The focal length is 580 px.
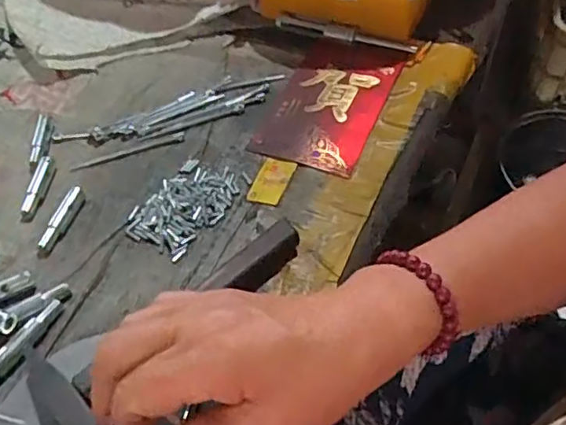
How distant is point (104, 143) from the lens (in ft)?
1.556

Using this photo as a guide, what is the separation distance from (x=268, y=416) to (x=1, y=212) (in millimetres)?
277

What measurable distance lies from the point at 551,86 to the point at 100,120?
1.068 m

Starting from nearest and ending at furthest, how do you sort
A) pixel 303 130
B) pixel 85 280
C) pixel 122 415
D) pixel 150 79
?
pixel 122 415
pixel 85 280
pixel 303 130
pixel 150 79

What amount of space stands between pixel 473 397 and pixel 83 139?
360mm

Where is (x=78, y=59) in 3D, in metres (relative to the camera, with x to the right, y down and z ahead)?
(-0.187, -0.141, 0.539)

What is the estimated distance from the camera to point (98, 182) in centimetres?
44.4

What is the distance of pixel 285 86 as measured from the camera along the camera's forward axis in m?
0.508

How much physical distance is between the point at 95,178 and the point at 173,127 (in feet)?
0.246

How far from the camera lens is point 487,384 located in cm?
43.3

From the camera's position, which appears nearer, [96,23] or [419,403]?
[419,403]

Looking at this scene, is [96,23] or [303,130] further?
[96,23]

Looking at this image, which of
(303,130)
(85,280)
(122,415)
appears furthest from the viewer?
(303,130)

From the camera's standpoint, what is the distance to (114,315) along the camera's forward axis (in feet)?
1.233

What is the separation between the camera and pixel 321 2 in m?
0.534

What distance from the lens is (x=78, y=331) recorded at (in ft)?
1.212

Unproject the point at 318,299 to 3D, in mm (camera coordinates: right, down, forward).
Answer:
(18, 43, 297)

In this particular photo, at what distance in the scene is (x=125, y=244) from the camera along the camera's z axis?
41.0cm

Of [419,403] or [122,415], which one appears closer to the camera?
[122,415]

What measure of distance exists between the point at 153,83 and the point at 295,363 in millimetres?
344

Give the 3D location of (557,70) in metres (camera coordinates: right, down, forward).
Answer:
(0.592, -0.305, 1.202)

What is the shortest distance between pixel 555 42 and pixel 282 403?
1.147 meters

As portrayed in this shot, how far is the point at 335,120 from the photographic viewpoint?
0.472m
